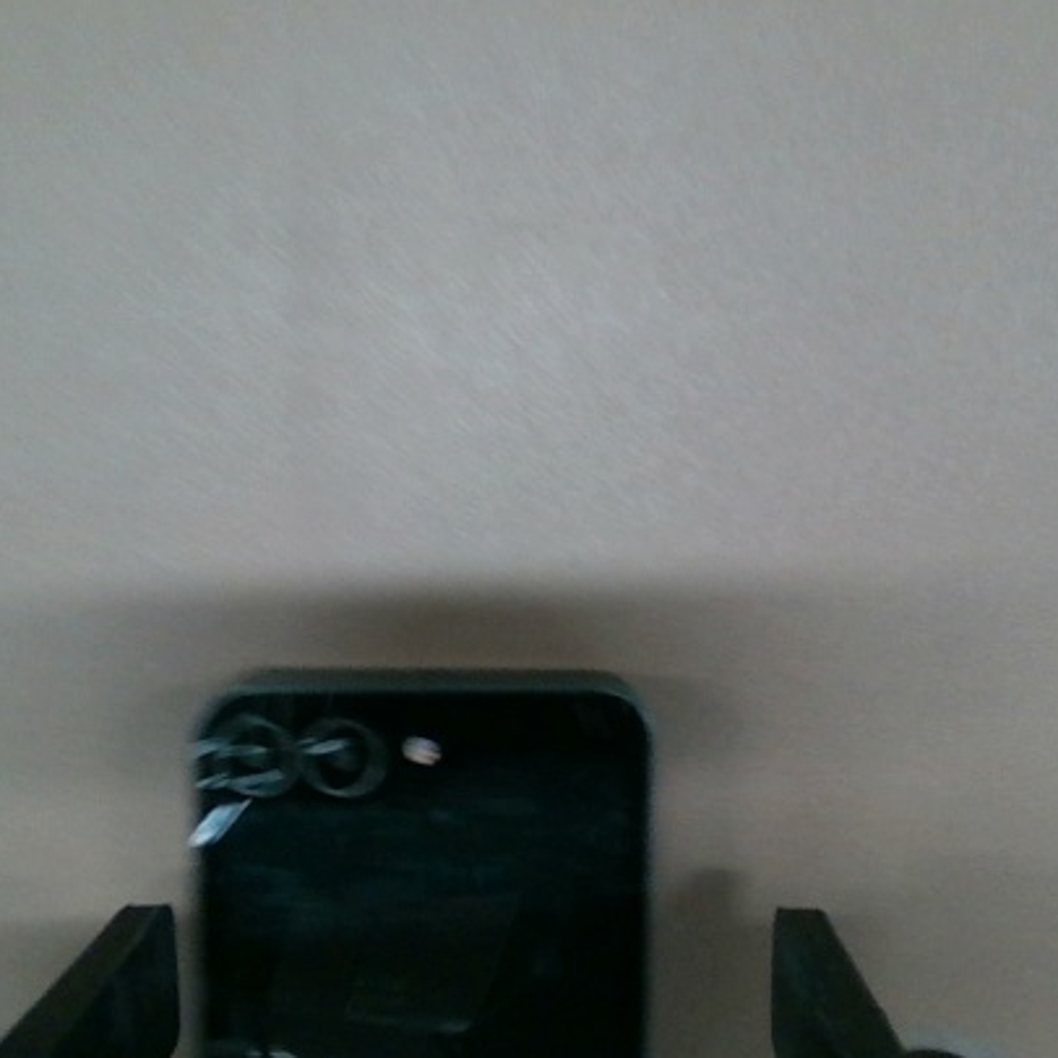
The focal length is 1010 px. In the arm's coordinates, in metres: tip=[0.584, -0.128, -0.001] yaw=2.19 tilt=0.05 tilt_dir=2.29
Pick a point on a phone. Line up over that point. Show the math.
Phone: at (418, 840)
Spot straight below the gripper: (476, 932)
Gap right in the picture ≈ -0.008 m
Gap up in the picture ≈ 0.022 m
Picture right, in the arm's axes = (cos(yaw), sin(yaw)) = (cos(2.19), sin(2.19)) = (-0.580, 0.814)
Picture up, in the arm's axes = (-sin(yaw), cos(yaw)) = (-0.814, -0.580)
Move = gap right × picture right + gap up × picture up = -0.008 × (-0.580, 0.814) + 0.022 × (-0.814, -0.580) = (-0.013, -0.019) m
Target = tip + move = (0.584, -0.128) + (-0.013, -0.019) = (0.571, -0.147) m
Length of the move = √((-0.013)² + (-0.019)²) = 0.023 m
Lined up before the move (within 0.02 m)? 0.023 ≥ 0.02, so no
